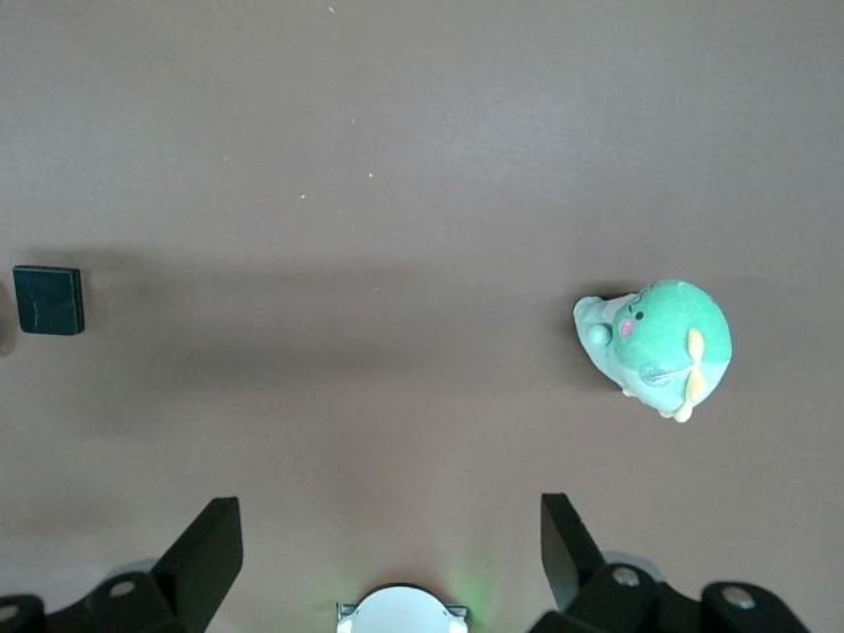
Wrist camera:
A gripper closing on the phone needs an opening of about 3 inches.
